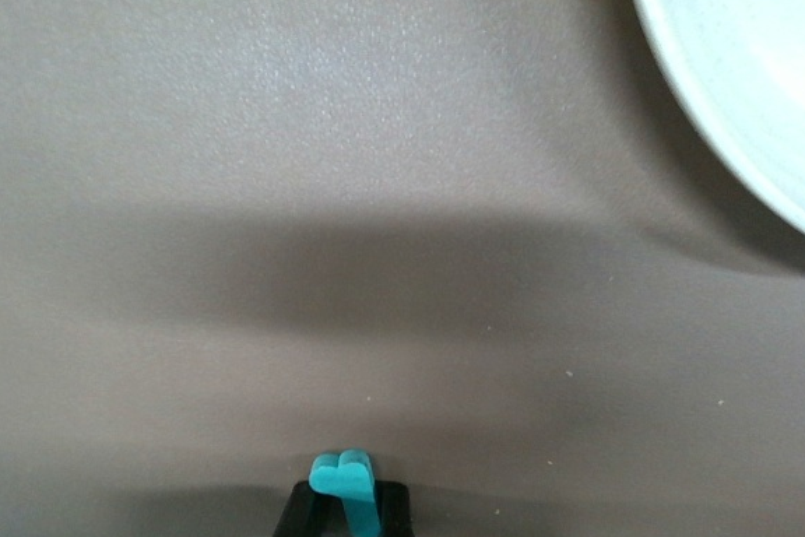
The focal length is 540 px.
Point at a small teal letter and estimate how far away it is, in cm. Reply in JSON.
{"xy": [348, 487], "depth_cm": 14.8}
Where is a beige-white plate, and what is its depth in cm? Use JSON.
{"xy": [712, 97], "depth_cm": 11.8}
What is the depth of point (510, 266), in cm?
14.1
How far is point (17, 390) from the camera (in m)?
0.148
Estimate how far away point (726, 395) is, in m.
0.151
